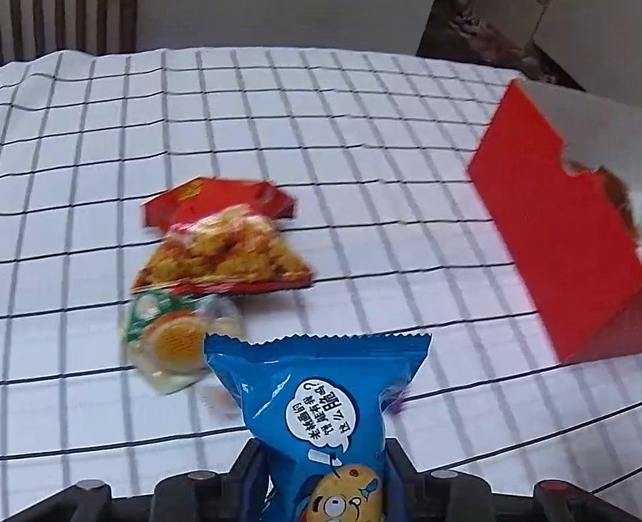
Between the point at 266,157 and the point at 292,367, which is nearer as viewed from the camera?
the point at 292,367

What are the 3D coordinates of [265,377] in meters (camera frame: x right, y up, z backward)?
(-0.015, -0.031, -0.132)

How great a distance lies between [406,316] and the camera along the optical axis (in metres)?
0.339

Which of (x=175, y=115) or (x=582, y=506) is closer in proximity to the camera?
(x=582, y=506)

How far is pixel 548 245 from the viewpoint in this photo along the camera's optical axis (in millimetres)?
348

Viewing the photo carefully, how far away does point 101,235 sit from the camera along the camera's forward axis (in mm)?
337

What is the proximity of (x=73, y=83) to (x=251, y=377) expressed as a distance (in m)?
0.448

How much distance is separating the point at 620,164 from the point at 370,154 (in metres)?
0.284

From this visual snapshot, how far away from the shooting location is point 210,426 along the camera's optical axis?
10.42 inches

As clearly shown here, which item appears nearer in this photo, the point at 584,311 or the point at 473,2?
the point at 584,311

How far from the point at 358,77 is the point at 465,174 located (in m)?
0.172

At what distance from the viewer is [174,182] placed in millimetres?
381

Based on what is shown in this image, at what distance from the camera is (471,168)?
1.465ft

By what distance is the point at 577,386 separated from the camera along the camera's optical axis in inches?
12.91

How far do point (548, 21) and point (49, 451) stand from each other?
9.065 feet

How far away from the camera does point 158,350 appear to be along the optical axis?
0.260 metres

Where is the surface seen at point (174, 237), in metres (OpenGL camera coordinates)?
(-0.081, 0.014, -0.275)

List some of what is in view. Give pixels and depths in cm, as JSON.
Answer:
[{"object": "blue cookie packet", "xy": [321, 455], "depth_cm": 11.9}]
